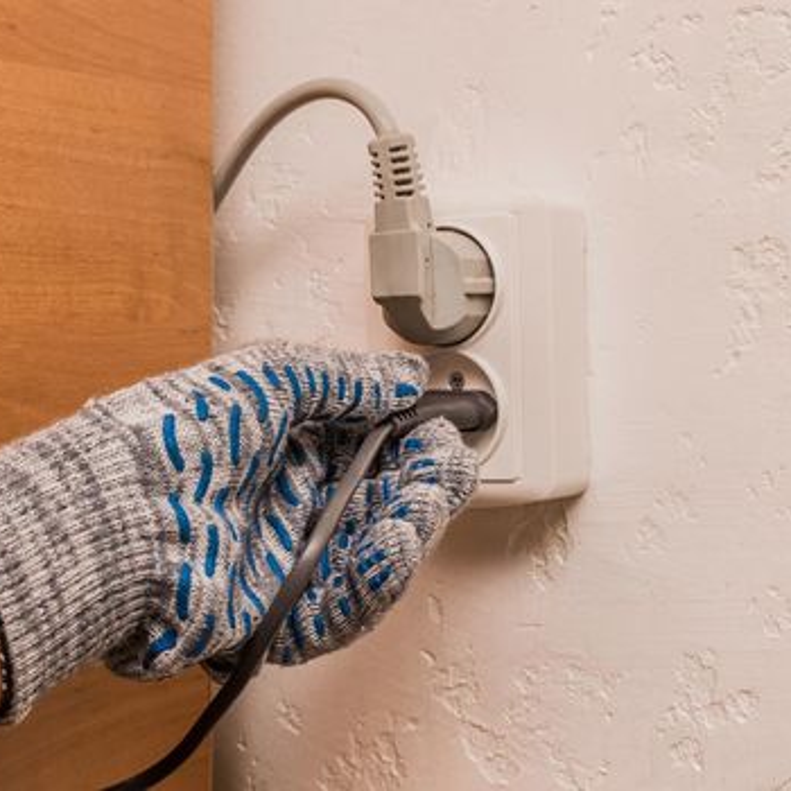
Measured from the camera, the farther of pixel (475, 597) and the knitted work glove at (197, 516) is pixel (475, 597).
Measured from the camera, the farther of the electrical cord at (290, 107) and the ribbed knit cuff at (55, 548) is the electrical cord.
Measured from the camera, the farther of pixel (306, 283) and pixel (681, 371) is pixel (306, 283).
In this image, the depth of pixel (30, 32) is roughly 68.7 centimetres.
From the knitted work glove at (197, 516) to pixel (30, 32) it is 20.2 centimetres.
